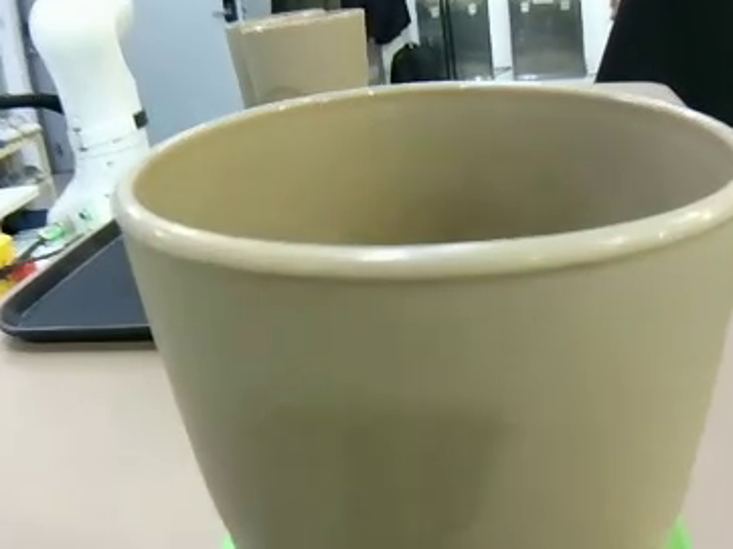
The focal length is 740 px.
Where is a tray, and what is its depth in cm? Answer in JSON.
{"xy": [84, 302], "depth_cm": 50.0}
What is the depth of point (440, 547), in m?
0.078
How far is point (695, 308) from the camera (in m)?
0.072
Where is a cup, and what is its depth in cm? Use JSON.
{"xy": [440, 304], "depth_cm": 6.2}
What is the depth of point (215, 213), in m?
0.111
